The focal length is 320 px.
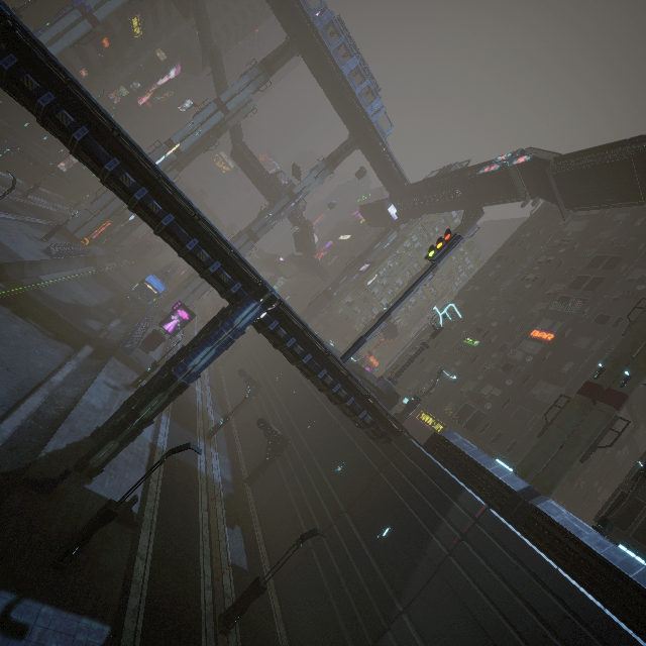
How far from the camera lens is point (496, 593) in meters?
12.7

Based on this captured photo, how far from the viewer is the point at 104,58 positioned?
57.6 metres

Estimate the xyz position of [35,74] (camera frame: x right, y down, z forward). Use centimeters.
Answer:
(-1023, -886, 1151)

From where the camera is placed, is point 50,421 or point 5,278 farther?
point 5,278

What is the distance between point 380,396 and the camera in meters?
25.8

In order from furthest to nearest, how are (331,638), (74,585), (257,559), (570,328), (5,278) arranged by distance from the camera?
(570,328) > (5,278) > (257,559) > (331,638) > (74,585)

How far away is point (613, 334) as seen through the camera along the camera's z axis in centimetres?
2841

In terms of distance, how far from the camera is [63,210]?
54.5 metres

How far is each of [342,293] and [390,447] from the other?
54.8 metres

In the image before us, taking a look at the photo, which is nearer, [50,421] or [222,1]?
[50,421]

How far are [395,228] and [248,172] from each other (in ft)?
96.6

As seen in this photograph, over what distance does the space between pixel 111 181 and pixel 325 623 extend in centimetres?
2250

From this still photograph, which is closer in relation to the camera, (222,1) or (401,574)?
(401,574)

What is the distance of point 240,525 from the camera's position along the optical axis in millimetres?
21516

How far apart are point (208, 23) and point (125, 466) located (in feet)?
220

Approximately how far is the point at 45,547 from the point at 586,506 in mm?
43709

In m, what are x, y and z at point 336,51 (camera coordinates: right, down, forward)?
(1.85, -36.76, 43.81)

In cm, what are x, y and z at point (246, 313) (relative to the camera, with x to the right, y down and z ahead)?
(-373, -47, 1581)

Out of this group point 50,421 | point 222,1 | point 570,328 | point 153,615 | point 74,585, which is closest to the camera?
point 74,585

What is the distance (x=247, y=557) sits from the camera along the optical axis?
19375mm

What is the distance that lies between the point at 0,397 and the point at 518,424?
35.6 m

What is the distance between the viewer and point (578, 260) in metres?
36.6

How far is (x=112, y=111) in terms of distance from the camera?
7712 centimetres
